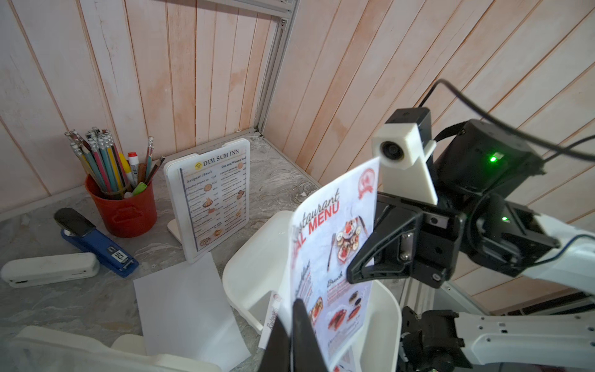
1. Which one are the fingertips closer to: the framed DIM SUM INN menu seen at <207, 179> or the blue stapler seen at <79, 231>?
the framed DIM SUM INN menu
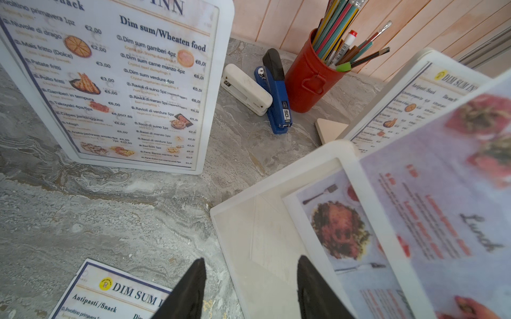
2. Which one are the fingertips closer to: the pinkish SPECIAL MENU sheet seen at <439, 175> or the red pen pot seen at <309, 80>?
the pinkish SPECIAL MENU sheet
